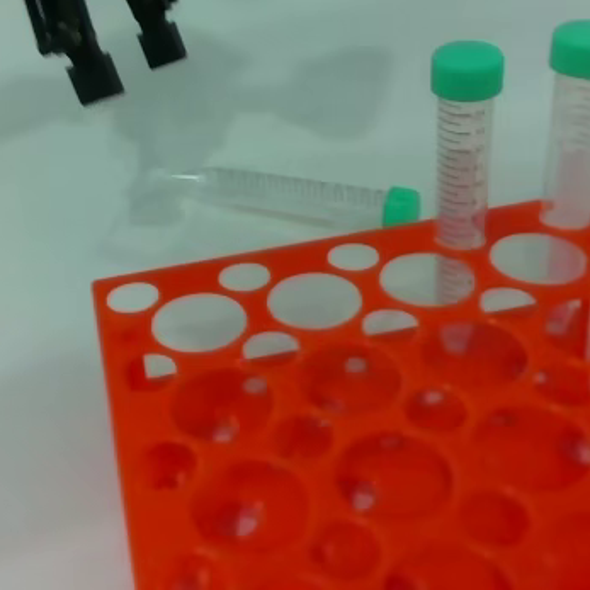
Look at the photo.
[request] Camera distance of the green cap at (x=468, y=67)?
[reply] 30.5 centimeters.
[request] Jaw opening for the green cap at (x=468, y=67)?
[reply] 2.0 centimeters.
